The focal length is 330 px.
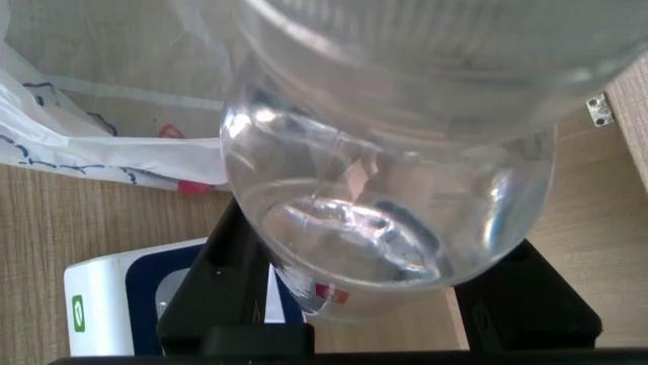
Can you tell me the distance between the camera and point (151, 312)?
0.664 ft

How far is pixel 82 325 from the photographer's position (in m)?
0.187

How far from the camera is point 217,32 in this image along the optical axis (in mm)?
284

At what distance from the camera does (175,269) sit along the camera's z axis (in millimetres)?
217

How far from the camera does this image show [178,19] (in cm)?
26.0

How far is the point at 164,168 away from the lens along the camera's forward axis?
211 mm

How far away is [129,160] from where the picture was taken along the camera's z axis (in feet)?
0.640

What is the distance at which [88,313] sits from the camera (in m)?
0.184
